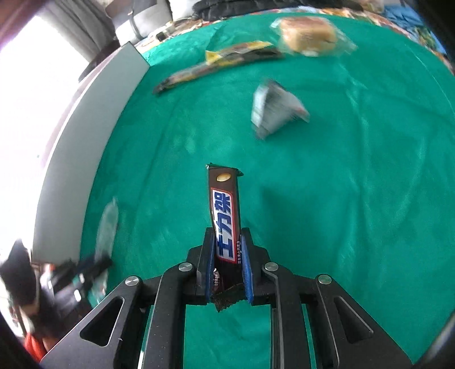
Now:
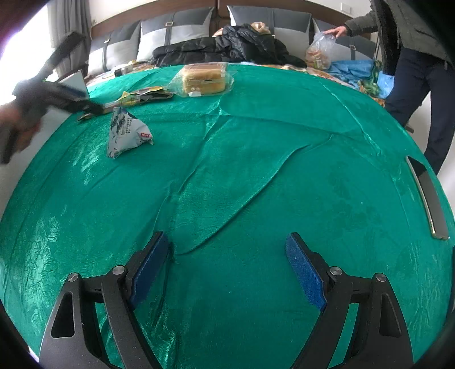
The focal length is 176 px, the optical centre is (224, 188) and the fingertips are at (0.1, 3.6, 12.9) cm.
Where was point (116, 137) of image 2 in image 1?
[265, 114]
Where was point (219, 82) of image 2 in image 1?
[334, 42]
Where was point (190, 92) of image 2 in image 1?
[305, 52]
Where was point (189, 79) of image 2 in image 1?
[304, 37]
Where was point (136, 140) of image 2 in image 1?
[289, 118]
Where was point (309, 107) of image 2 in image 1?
[410, 76]
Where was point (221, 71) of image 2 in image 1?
[333, 29]
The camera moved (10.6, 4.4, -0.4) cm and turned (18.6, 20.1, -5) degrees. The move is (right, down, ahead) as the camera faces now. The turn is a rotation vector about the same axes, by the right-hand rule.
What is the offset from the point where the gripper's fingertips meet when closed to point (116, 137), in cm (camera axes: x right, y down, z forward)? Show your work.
In image 1: (265, 114)
Lens distortion: too large to triangulate
Depth ≈ 16.4 cm
Right of the camera ≈ -12.1 cm
Down from the camera ≈ -5.8 cm
From the fingertips = (right, down, depth) − fingertips = (-12.1, -5.8, 16.4) − (0.1, 3.6, 12.9) = (-12.2, -9.4, 3.5) cm
Would the fingertips close on that exact spot? no
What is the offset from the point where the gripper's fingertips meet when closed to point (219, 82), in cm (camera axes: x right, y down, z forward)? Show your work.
In image 1: (334, 42)
Lens distortion: too large to triangulate
Depth ≈ 24.1 cm
Right of the camera ≈ -0.9 cm
Down from the camera ≈ -16.9 cm
From the fingertips = (right, down, depth) − fingertips = (-0.9, -16.9, 24.1) − (0.1, 3.6, 12.9) = (-1.0, -20.5, 11.2) cm
Would the fingertips close on that exact spot? no
